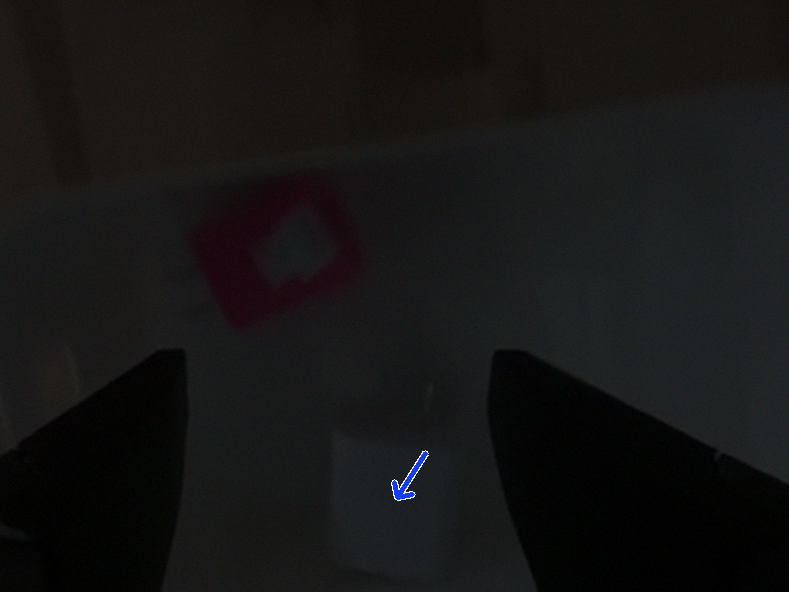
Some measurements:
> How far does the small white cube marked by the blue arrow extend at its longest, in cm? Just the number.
6
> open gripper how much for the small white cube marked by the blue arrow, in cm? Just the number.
4
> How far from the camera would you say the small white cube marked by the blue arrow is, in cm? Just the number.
23
